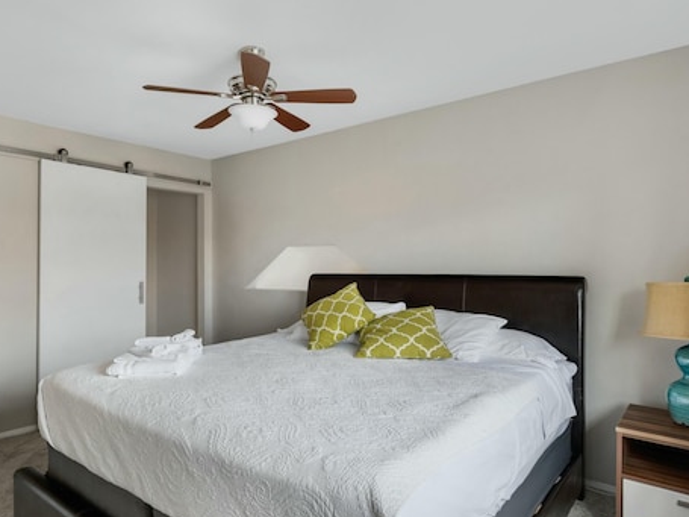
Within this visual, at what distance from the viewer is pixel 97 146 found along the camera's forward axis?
3.93 meters

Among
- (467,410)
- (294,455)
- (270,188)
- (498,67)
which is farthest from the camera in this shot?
(270,188)

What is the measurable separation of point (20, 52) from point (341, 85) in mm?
1865

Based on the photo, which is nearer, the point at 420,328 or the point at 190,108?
the point at 420,328

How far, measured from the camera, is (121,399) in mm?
1702

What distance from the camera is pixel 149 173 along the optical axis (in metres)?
4.32

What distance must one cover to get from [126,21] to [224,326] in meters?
3.26

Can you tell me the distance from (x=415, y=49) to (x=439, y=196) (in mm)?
1151

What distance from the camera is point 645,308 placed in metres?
2.50

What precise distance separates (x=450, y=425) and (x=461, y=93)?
2.45 meters

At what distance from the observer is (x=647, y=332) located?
2210 millimetres

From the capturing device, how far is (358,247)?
3.83 meters

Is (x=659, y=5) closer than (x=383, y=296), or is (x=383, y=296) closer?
(x=659, y=5)

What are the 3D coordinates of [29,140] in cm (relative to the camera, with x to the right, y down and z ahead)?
(-257, -96, 345)

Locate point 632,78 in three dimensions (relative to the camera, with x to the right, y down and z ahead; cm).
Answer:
(162, -102, 275)

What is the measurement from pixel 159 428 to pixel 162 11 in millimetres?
1835

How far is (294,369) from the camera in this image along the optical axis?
2266 millimetres

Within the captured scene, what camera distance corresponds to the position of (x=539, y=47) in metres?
2.58

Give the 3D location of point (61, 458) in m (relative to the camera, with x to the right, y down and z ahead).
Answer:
(-1.33, 0.93, 1.93)

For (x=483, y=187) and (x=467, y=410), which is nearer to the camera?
(x=467, y=410)

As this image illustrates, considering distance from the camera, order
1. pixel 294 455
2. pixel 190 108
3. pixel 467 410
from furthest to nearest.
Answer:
1. pixel 190 108
2. pixel 467 410
3. pixel 294 455

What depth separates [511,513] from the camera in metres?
1.65

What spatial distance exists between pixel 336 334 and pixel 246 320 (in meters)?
1.98
